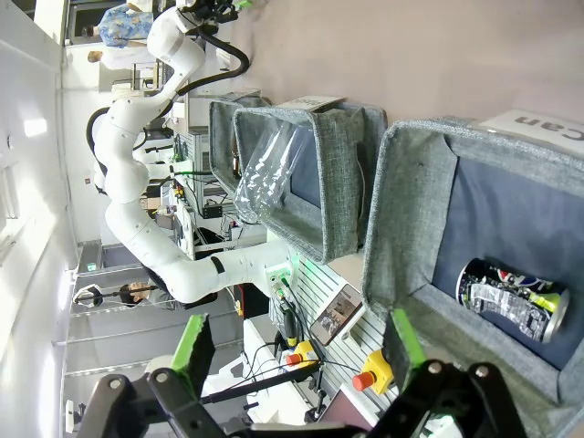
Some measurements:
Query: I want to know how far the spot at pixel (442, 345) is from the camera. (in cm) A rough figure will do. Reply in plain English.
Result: Somewhere near 32 centimetres.
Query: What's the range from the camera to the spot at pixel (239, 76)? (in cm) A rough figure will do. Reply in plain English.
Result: 88 centimetres, roughly.
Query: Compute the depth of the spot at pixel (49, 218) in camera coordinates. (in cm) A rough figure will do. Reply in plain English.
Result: It's roughly 374 centimetres from the lens.
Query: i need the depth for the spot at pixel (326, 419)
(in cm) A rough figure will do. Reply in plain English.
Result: About 80 centimetres.
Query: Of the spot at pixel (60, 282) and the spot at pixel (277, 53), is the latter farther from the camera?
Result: No.
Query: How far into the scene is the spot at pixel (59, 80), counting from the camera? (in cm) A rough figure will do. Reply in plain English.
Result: The camera is 415 centimetres from the spot at pixel (59, 80).
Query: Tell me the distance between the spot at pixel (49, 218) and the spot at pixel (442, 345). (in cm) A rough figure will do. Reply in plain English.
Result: That's roughly 494 centimetres.
